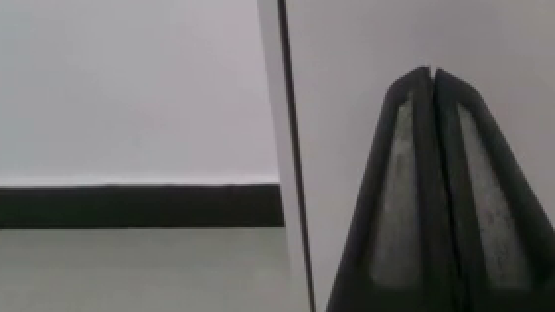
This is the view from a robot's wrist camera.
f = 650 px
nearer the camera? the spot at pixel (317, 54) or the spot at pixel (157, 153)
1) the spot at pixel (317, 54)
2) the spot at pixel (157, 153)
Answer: 1
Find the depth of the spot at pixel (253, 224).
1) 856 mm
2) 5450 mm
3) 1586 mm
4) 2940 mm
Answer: 1
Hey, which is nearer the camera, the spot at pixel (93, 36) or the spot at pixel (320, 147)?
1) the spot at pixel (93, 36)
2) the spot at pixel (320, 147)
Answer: 2
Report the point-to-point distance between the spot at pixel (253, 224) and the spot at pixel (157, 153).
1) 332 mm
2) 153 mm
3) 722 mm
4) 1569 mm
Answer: 2
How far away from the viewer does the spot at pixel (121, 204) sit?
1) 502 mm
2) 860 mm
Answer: 2
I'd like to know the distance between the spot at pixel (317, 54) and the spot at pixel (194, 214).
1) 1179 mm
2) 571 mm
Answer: 2
